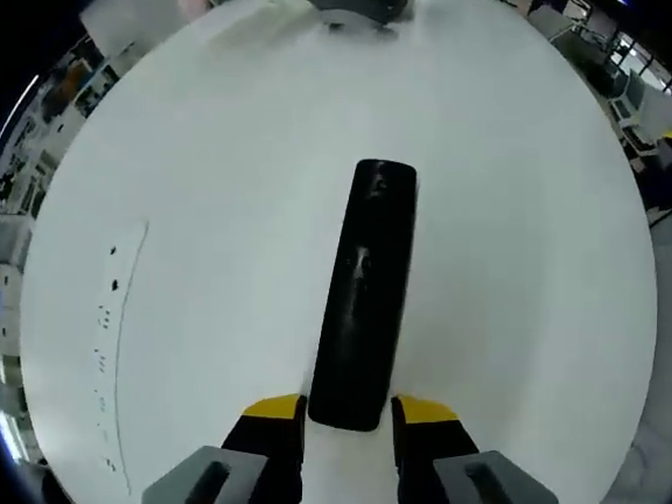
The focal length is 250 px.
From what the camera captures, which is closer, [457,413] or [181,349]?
[457,413]

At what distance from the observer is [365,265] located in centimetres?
11.5

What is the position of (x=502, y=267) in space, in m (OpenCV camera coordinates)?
(0.105, 0.008, 0.130)

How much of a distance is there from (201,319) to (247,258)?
0.050 metres

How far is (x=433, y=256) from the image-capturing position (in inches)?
5.34

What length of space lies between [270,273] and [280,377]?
60mm

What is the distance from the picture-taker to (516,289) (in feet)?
0.410

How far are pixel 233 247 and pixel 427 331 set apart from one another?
0.414 feet

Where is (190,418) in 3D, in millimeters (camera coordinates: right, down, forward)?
(-102, 109, 117)

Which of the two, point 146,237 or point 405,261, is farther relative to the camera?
point 146,237

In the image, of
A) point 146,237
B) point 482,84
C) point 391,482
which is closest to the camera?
point 391,482

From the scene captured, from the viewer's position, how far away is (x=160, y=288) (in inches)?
5.67

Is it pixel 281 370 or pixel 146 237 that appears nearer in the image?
pixel 281 370

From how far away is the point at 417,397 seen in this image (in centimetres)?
11.4

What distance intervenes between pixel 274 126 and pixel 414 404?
0.204 m

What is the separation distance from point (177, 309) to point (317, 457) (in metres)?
0.130

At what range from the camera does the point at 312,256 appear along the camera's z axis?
141mm

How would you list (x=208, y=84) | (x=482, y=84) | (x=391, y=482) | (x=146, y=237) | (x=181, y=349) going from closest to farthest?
(x=391, y=482), (x=181, y=349), (x=146, y=237), (x=482, y=84), (x=208, y=84)

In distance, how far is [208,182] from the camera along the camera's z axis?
16.4 centimetres

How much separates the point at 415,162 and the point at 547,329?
14.9 cm

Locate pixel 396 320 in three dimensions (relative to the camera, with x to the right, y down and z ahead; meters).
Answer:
(0.028, 0.032, 0.110)

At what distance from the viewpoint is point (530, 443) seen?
0.091 m

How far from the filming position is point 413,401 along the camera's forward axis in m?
0.088
